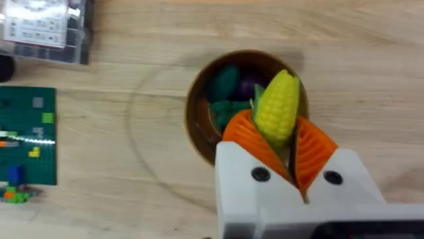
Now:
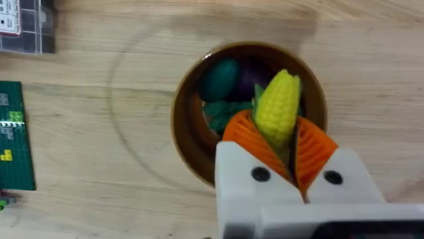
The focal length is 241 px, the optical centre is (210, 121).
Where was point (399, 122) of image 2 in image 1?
[376, 123]
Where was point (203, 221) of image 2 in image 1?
[207, 214]
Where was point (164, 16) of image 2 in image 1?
[178, 37]
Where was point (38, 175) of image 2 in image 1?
[60, 171]
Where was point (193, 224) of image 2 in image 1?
[198, 216]
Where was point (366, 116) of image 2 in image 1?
[348, 118]
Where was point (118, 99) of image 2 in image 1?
[137, 103]
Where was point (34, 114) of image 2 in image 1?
[64, 116]
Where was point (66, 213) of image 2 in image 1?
[82, 207]
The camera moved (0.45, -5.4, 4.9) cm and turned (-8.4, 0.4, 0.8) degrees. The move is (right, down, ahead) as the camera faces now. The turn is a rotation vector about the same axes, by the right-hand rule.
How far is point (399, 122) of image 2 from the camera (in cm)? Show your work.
Same point in image 1: (376, 123)
Lens distortion: small
Without the rotation = (376, 123) rotated by (8.4, -0.4, -0.8) degrees = (375, 85)
Shift in y = 85 − 122 = -37 px
Pixels from centre = 85 − 121 = -36 px
Depth = (focal length × move down − pixels from centre × move ahead) ÷ shift = (241 × (-5.4) − (-36) × 4.9) ÷ (-37) = (-1301.4 − (-176.4)) ÷ (-37) = -1125 ÷ (-37) = 30.4 cm
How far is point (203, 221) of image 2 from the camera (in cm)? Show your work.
Same point in image 1: (207, 214)
Lens distortion: small
Without the rotation = (207, 214) rotated by (8.4, -0.4, -0.8) degrees = (206, 175)
Shift in y = 175 − 221 = -46 px
Pixels from centre = 175 − 121 = 54 px
Depth = (focal length × move down − pixels from centre × move ahead) ÷ shift = (241 × (-5.4) − 54 × 4.9) ÷ (-46) = (-1301.4 − 264.6) ÷ (-46) = -1566 ÷ (-46) = 34.0 cm
